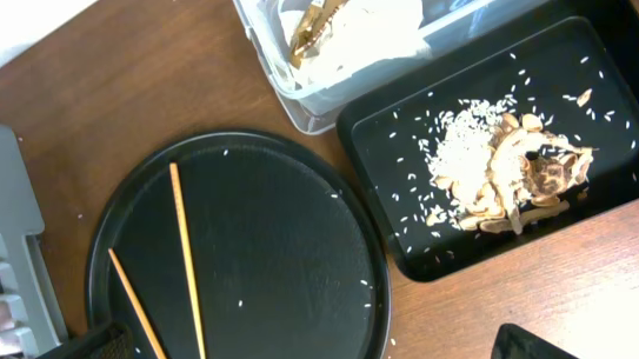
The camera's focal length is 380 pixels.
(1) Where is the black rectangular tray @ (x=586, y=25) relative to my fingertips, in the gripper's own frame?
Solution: 10.4 inches right, 2.9 inches up, 13.0 inches forward
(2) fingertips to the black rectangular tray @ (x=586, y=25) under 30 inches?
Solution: yes
